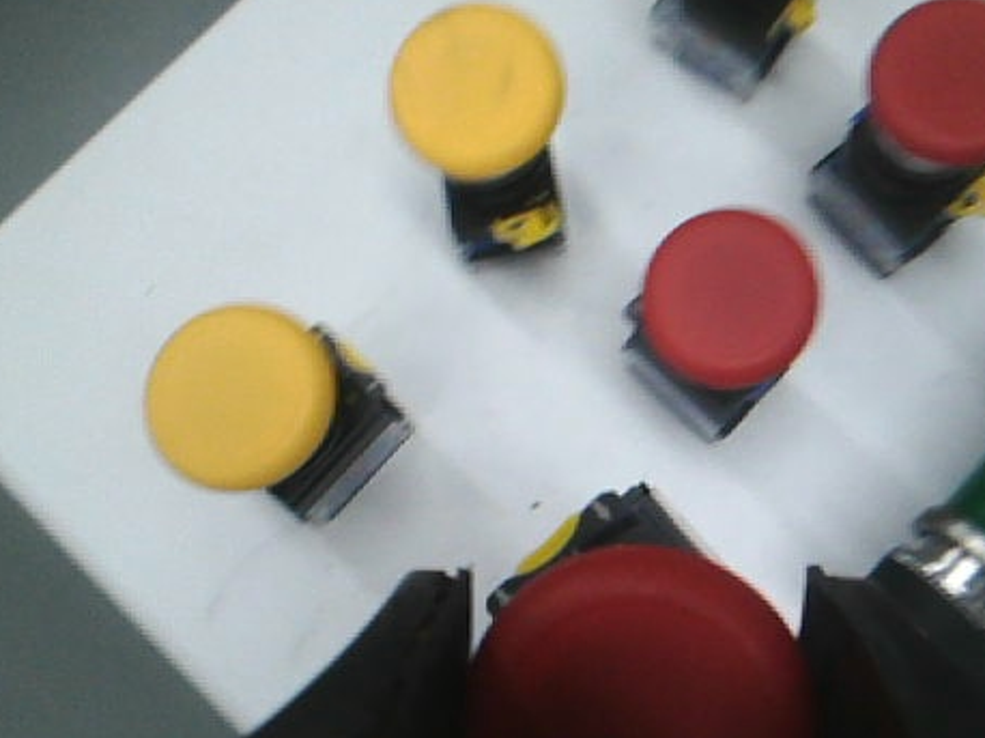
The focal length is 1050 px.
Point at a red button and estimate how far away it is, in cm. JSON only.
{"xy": [732, 291], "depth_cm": 21.9}
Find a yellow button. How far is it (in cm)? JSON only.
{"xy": [244, 381], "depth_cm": 21.4}
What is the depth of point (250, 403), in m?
0.213
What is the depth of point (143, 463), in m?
0.286
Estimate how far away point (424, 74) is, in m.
0.227
